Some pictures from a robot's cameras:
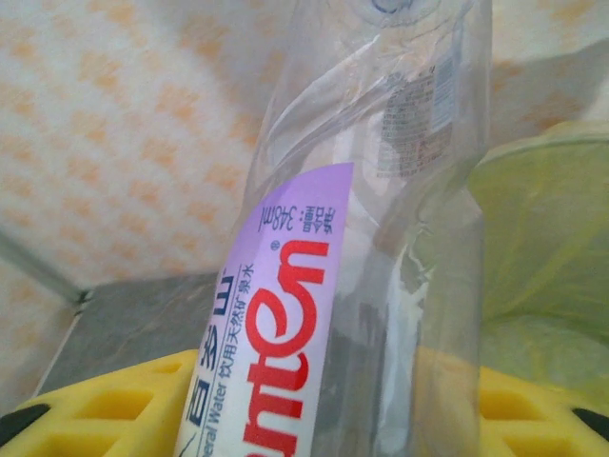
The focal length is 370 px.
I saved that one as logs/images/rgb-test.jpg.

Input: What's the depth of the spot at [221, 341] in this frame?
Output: 6.3 centimeters
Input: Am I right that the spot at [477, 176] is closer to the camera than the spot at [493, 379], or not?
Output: No
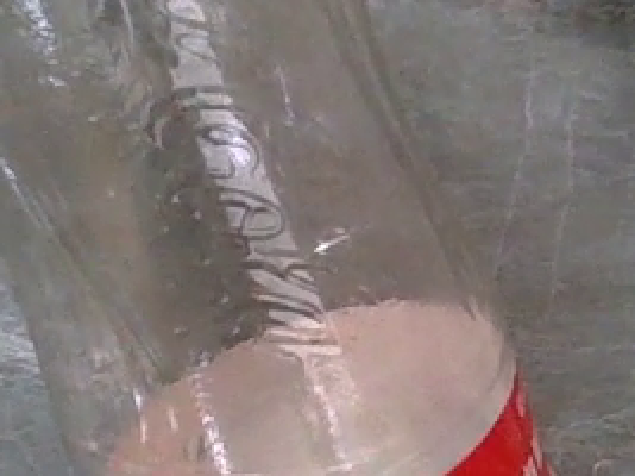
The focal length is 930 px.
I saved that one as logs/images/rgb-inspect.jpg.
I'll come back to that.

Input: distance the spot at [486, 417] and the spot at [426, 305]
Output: 1.5 centimeters
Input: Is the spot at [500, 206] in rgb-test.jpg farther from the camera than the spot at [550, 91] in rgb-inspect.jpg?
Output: Yes
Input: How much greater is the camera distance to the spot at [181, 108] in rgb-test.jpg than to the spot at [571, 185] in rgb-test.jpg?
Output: 13.7 centimeters
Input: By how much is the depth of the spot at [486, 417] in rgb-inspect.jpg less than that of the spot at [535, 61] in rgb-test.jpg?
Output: 26.9 centimeters
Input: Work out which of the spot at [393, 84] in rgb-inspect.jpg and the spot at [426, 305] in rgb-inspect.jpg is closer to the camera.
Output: The spot at [426, 305] in rgb-inspect.jpg
